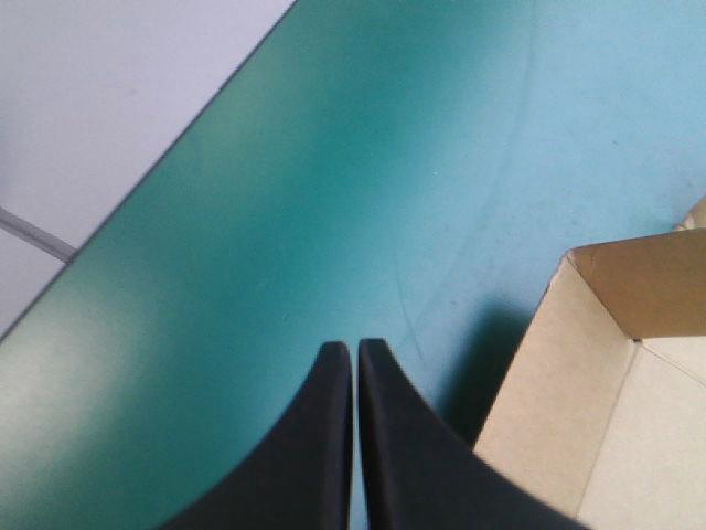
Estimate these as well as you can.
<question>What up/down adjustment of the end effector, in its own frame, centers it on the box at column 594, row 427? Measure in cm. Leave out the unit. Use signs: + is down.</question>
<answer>15.9</answer>
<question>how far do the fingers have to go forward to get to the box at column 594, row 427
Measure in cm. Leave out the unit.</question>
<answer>17.5</answer>
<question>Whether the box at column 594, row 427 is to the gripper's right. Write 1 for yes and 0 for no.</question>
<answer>1</answer>
